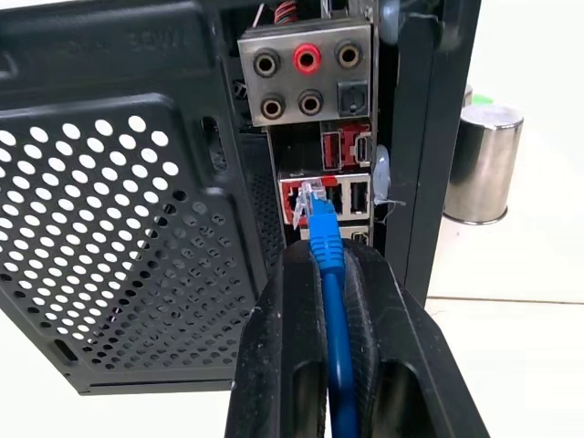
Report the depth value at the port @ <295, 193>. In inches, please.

4.9

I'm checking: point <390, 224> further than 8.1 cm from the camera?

yes

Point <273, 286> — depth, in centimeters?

7.3

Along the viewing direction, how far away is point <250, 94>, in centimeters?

10.3

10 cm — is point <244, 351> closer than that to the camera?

yes

